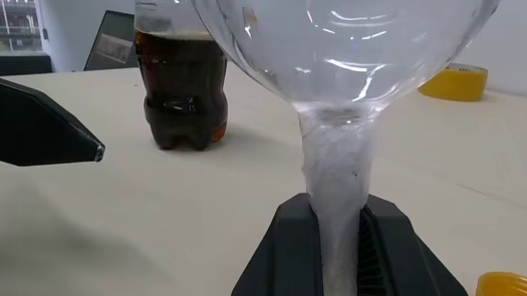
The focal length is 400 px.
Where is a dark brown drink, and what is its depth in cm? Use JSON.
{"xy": [182, 67], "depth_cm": 27.9}
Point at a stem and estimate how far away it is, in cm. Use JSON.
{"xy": [336, 134], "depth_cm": 8.1}
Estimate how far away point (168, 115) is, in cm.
29.2
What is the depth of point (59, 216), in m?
0.21
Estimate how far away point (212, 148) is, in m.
0.33
